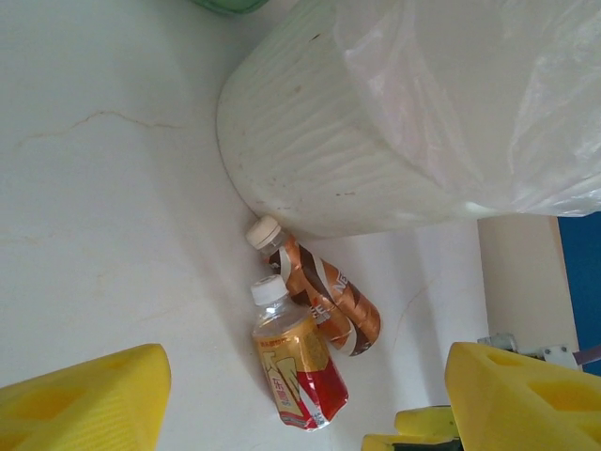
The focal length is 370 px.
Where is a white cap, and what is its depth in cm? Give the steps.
Pixel: (268, 290)
Opposite edges: (253, 296), (284, 284)
Span in pixels = sqrt((284 - 253)^2 + (296 - 284)^2) = 33 px
Actual span ≈ 3.0 cm
Distance from the camera = focal length * actual span / span in pixels = 370 * 3.0 / 33 = 33.6 cm
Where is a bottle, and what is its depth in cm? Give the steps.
Pixel: (307, 385)
Opposite edges: (268, 278), (321, 426)
Span in pixels = sqrt((321 - 268)^2 + (426 - 278)^2) = 157 px
Actual span ≈ 13.3 cm
Distance from the camera = focal length * actual span / span in pixels = 370 * 13.3 / 157 = 31.3 cm
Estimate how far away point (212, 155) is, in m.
0.35
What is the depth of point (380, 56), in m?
0.18
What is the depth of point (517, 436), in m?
0.06
